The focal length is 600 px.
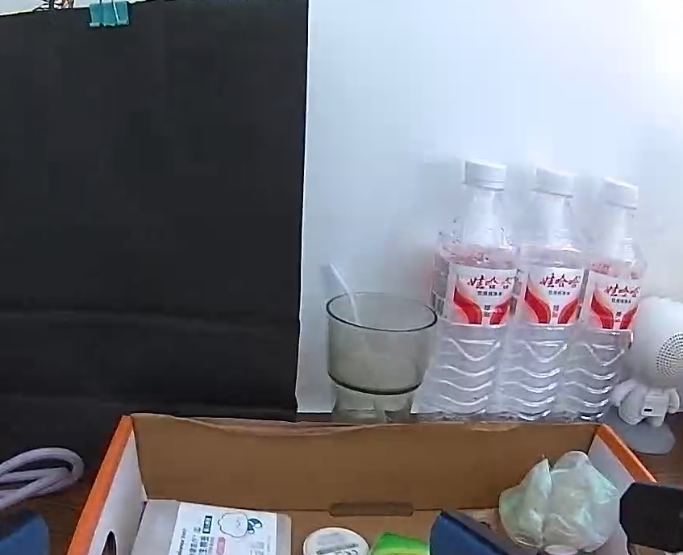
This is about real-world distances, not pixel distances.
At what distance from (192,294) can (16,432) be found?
0.166 meters

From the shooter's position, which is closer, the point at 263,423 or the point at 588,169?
the point at 263,423

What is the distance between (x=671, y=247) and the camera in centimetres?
51.9

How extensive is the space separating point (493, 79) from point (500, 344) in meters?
0.210

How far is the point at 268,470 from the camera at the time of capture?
1.200ft

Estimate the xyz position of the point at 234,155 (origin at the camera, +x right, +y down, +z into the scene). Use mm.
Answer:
(-60, -71, 341)

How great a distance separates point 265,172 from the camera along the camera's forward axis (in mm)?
344

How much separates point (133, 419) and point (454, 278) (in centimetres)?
25.1

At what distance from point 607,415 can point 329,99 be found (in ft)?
1.238

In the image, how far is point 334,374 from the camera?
459 millimetres

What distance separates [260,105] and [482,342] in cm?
24.8

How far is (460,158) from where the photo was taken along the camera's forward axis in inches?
18.53

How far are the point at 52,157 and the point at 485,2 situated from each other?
0.340 m

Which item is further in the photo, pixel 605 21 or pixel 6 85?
pixel 605 21

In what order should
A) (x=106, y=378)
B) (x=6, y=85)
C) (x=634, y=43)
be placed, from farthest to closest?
(x=634, y=43), (x=106, y=378), (x=6, y=85)

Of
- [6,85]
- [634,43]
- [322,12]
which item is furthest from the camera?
[634,43]

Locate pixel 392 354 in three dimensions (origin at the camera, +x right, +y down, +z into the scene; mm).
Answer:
(37, 55, 436)

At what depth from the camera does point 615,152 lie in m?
0.485

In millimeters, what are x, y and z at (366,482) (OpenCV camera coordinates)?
(19, 133, 379)

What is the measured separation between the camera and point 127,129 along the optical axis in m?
0.333

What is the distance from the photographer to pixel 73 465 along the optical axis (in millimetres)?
357

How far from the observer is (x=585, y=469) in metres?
0.339
